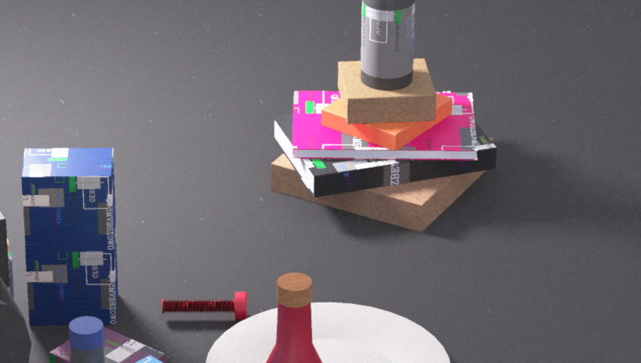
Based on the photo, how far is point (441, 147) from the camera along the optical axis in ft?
9.73

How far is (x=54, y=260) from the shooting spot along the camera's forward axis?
273.6 centimetres

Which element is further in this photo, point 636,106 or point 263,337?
point 636,106

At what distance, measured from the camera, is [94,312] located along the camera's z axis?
2.77 metres

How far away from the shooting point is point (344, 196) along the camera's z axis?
2.98 metres

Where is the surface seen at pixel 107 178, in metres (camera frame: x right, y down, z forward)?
(-0.216, -0.003, 2.691)

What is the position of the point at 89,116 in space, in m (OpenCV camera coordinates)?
(-0.277, -0.078, 3.184)

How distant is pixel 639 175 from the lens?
306.9cm

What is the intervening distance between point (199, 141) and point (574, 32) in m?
0.56

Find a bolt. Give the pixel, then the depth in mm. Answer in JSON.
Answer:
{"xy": [210, 306], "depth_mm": 2775}

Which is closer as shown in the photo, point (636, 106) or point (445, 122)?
point (445, 122)

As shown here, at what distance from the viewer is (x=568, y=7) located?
345.9cm

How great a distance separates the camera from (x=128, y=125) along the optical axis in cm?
316.3

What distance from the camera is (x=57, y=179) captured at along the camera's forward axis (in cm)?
268.9

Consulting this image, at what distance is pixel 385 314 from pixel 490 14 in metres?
0.77

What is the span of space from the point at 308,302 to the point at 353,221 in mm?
697

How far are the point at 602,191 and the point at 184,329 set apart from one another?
55.2cm

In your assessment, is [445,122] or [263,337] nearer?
[263,337]
